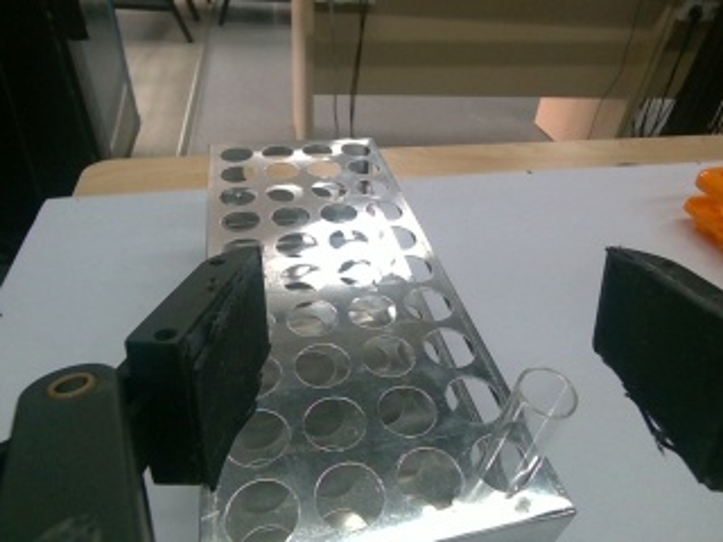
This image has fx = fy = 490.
Seen from the camera, the spot at (475, 455) lies at a depth of 0.146 metres.
The camera depth at the spot at (690, 398) is 0.074 metres.
From where the picture was taken, the spot at (342, 475) is about 0.139 metres away.
